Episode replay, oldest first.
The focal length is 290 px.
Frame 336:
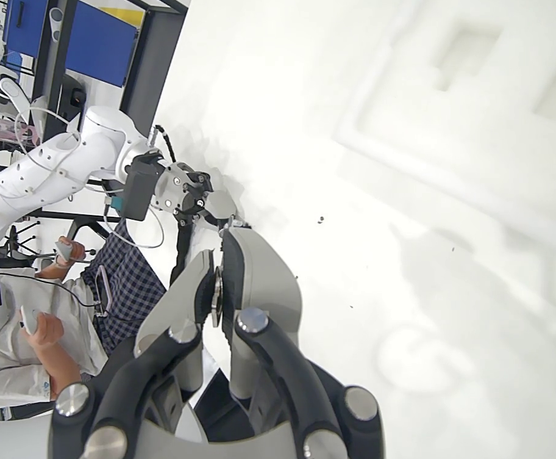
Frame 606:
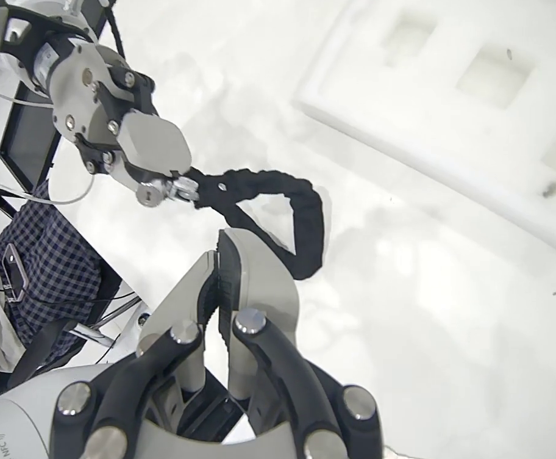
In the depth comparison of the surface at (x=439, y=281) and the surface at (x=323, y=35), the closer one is the surface at (x=439, y=281).
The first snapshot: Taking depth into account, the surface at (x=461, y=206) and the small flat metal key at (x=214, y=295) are 25.4 cm apart.
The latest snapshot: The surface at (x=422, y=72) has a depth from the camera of 31.8 cm.
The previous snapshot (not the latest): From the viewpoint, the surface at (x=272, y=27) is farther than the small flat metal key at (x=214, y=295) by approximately 31.4 cm.
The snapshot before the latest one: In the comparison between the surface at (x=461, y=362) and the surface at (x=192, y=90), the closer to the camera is the surface at (x=461, y=362).
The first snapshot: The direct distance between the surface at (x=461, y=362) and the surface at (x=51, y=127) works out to 112.2 cm.
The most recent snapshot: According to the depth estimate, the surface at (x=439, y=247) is 33.4 cm from the camera.
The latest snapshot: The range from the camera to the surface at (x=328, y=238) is 37.2 cm.
